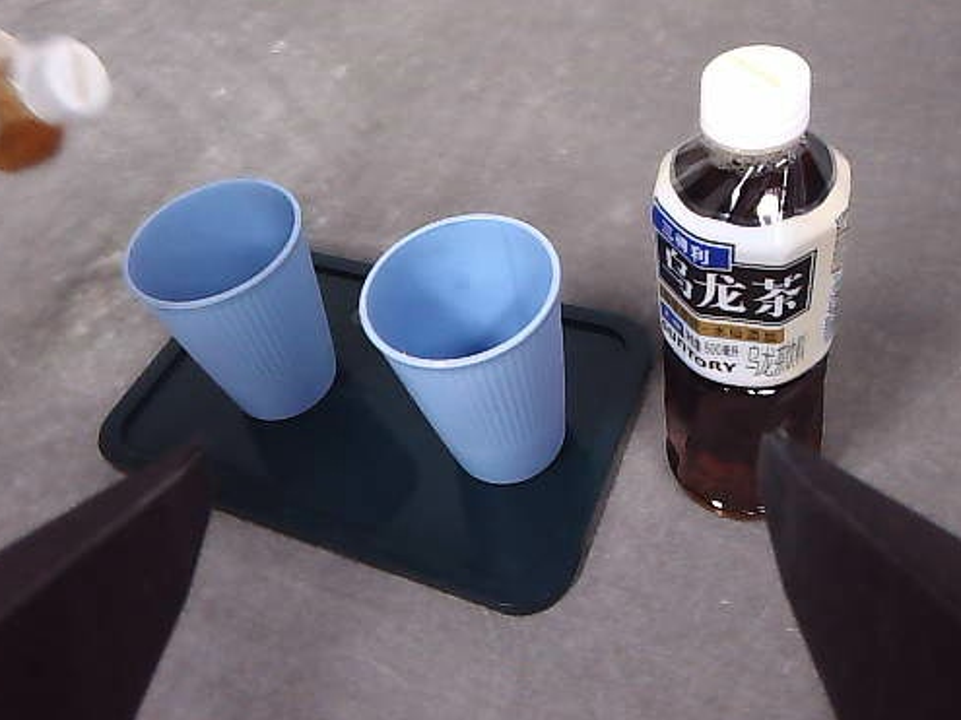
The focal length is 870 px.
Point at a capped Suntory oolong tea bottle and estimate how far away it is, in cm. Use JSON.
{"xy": [746, 288], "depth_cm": 27.3}
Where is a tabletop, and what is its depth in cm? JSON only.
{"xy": [431, 45], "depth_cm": 67.9}
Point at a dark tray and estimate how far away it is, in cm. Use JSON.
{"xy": [596, 462], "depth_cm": 40.1}
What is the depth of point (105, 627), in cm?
9.4
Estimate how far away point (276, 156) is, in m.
0.62
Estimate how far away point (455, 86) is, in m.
0.64
